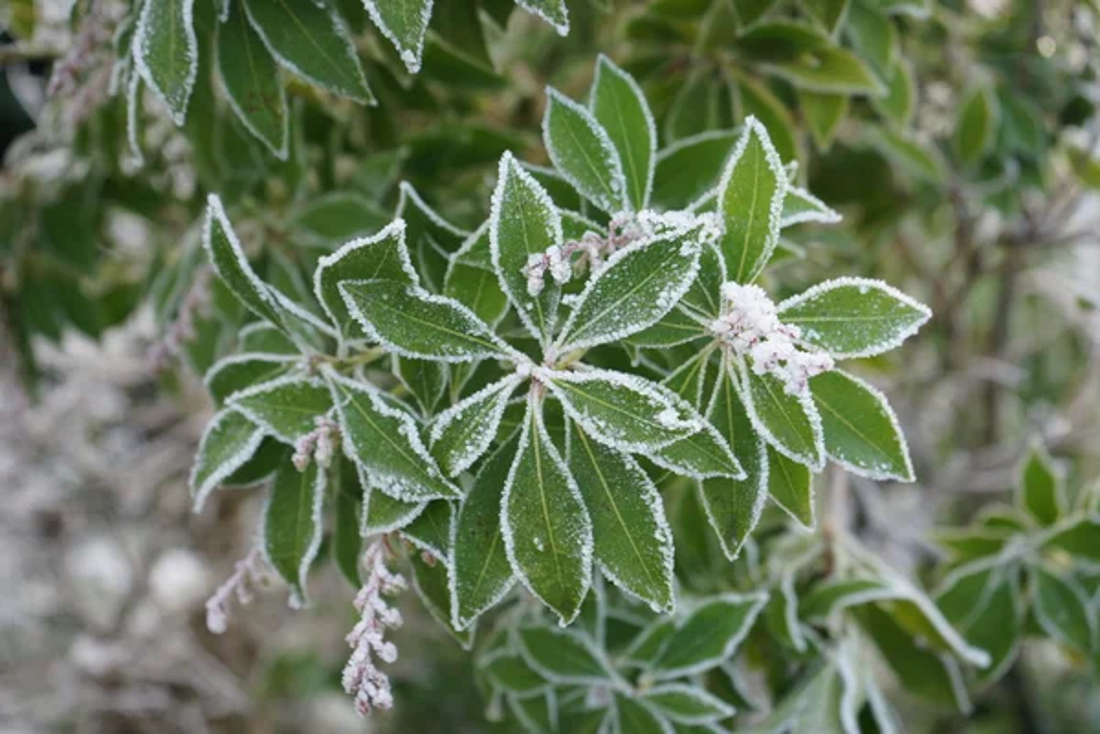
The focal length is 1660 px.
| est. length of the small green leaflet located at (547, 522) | 56 millimetres. |
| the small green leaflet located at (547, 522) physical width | 21 millimetres. |
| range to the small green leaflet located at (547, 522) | 407 millimetres. |
